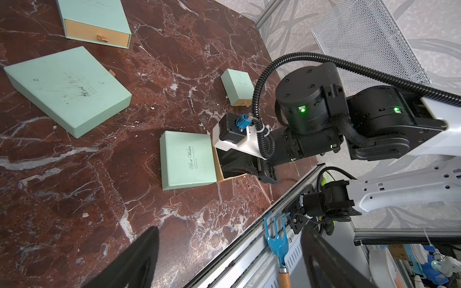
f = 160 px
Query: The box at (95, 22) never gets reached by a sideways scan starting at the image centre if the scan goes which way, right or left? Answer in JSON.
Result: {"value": "right"}
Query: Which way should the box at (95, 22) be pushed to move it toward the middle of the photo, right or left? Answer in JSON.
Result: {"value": "right"}
